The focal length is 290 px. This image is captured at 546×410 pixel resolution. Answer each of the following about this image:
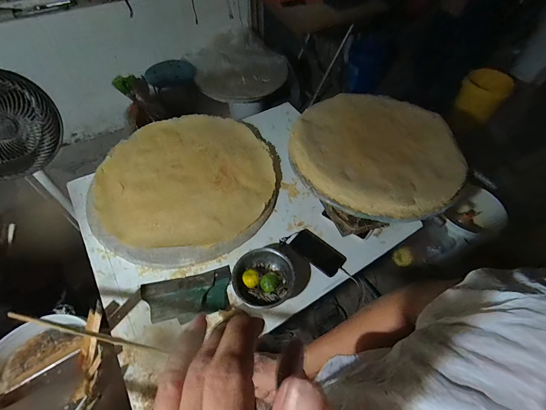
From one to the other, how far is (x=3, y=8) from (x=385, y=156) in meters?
2.14

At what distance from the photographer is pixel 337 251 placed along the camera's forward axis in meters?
0.90

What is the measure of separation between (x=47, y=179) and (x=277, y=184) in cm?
80.4

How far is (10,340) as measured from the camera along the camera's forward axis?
0.75 meters

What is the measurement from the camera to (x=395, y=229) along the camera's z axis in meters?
0.94

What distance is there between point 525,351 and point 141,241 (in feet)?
2.90

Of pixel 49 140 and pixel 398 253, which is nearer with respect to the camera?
pixel 49 140

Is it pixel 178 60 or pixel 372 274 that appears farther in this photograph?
pixel 178 60

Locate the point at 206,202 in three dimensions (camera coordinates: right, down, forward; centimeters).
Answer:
(-21.8, -0.9, 95.4)

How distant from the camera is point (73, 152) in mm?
2088

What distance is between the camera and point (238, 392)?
12.2 cm

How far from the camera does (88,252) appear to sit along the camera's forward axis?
86.7 centimetres

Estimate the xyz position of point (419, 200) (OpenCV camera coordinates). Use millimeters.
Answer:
(474, -13, 941)

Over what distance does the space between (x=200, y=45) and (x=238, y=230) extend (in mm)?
1712

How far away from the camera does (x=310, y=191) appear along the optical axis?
1.01 m

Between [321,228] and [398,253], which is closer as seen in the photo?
[321,228]

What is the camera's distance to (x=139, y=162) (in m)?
1.06

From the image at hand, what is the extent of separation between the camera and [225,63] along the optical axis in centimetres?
213.8

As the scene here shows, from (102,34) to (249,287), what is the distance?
1943 millimetres

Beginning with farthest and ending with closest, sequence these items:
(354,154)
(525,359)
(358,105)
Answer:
(358,105) > (354,154) > (525,359)

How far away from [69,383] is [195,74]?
182.8 centimetres

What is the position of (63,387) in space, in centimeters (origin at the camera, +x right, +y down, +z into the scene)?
(-52.5, 45.8, 73.2)

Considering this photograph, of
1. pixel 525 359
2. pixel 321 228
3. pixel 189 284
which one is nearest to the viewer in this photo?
pixel 525 359
